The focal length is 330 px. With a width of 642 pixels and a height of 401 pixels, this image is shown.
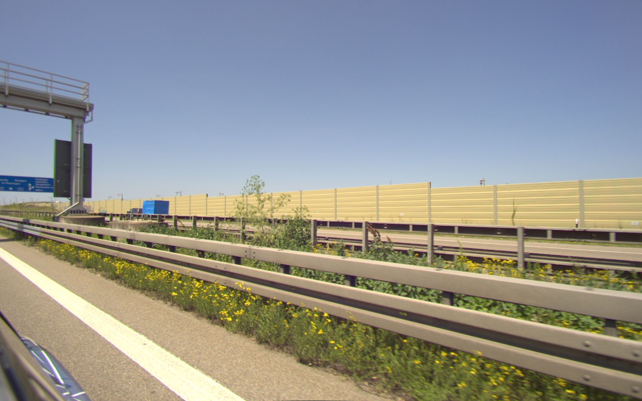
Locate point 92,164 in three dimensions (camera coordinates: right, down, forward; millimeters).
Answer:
(-11581, -1750, 17258)

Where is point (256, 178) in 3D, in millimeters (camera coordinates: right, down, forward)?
(-1442, -501, 8125)

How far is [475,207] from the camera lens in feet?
83.5

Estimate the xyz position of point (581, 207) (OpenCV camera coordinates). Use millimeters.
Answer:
(16942, 486, 21257)

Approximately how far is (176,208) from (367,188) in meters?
21.4

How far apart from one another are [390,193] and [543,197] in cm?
1159

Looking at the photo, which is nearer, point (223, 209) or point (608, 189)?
point (608, 189)

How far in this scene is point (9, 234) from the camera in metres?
17.1

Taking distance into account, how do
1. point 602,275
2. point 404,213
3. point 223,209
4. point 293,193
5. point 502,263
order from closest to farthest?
point 602,275, point 502,263, point 404,213, point 293,193, point 223,209

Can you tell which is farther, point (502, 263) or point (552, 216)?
point (552, 216)

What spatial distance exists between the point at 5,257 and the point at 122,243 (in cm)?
356

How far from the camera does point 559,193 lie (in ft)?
72.4

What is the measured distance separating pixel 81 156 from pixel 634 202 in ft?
99.9

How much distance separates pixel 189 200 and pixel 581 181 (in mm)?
50030

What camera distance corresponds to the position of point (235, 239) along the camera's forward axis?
861 cm

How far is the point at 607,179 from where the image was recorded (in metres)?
20.5

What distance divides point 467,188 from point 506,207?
2.99 m

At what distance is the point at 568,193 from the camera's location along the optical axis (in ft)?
71.3

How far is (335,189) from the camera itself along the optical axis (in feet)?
113

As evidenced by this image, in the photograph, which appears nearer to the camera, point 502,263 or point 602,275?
point 602,275

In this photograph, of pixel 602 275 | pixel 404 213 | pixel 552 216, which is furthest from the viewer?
pixel 404 213

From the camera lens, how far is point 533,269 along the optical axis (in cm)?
400

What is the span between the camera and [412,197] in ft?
94.6
